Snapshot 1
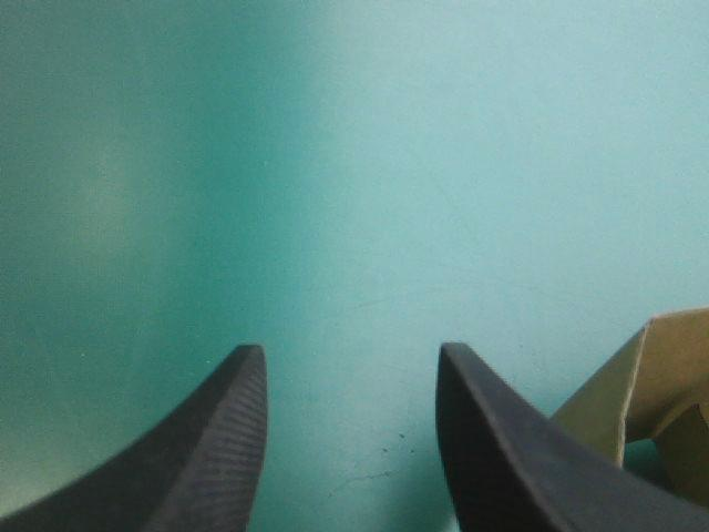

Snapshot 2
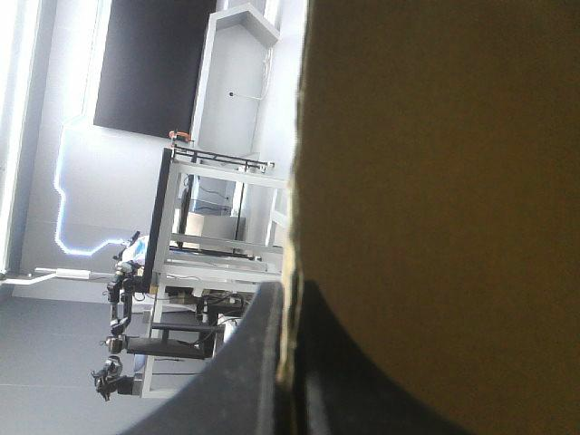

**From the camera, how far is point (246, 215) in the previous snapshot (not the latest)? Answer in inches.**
15.4

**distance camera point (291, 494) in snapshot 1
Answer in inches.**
12.8

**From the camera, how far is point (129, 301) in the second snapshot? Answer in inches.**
106.6

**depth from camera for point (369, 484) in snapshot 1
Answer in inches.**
13.0

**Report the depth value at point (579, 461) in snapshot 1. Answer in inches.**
2.9

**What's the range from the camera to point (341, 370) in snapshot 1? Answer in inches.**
14.0

